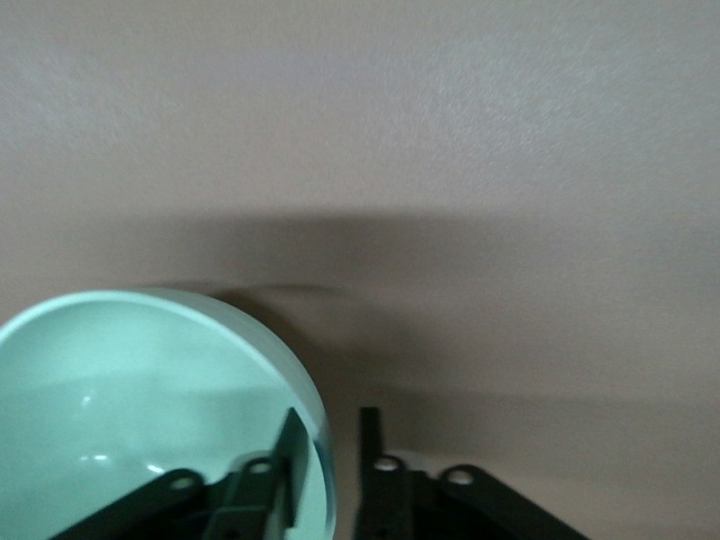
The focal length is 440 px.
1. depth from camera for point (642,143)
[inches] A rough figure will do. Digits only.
6
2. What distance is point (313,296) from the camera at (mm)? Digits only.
175
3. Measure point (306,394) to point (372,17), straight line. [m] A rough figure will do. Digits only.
0.13
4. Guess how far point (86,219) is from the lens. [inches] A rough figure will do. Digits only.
7
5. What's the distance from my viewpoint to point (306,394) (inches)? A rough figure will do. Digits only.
6
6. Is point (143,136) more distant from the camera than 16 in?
no
